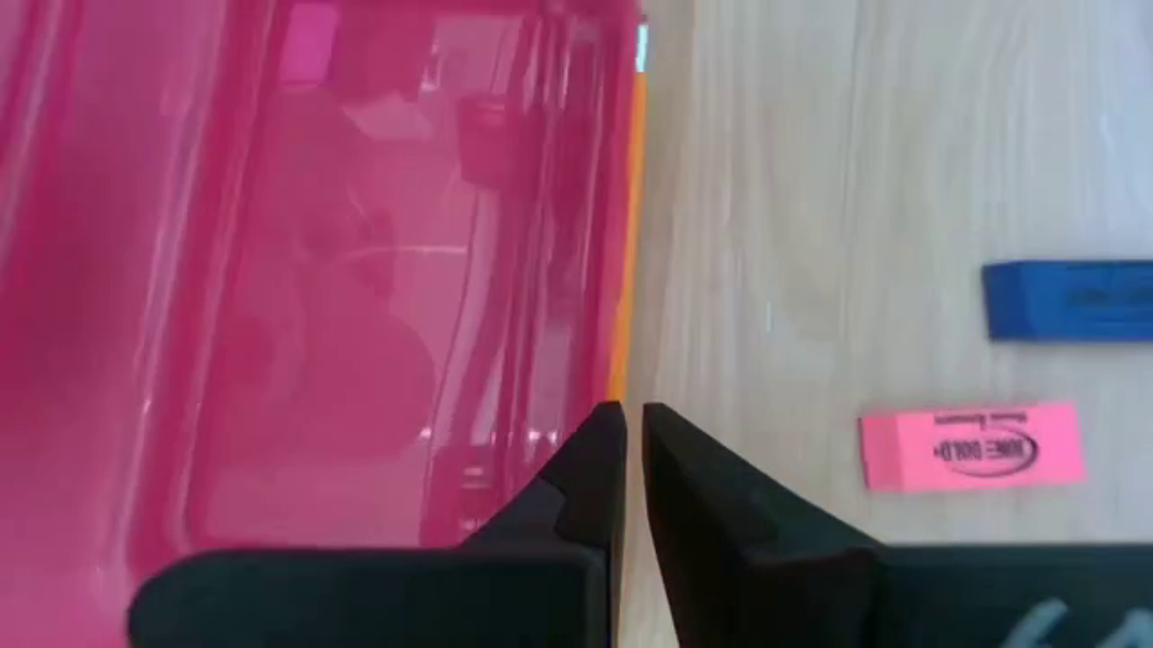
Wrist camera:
How wide does the pink eraser at (975,447) measure in inches? Return JSON. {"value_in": 0.8}
real length of the pink eraser at (975,447) in inches? Return JSON. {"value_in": 2.2}
Determine the distance from the orange pencil at (631,238) to the blue eraser at (1071,296). (in inches) Return JSON. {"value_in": 4.5}
